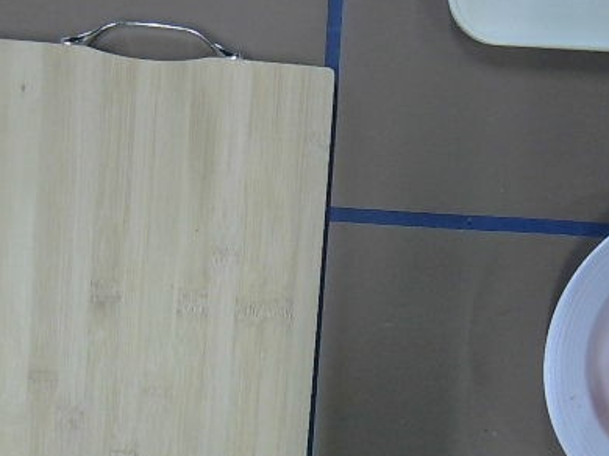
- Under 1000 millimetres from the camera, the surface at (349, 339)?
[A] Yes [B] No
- [A] Yes
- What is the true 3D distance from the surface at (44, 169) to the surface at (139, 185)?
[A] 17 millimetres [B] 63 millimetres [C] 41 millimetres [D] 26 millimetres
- [B] 63 millimetres
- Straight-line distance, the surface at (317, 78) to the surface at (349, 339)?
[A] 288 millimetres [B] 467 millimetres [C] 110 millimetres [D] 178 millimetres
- [D] 178 millimetres
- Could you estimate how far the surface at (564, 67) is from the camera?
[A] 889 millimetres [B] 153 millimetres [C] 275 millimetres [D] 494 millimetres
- [D] 494 millimetres
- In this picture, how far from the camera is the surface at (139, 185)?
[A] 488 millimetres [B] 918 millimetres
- [A] 488 millimetres
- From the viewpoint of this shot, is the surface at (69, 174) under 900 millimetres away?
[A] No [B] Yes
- [B] Yes
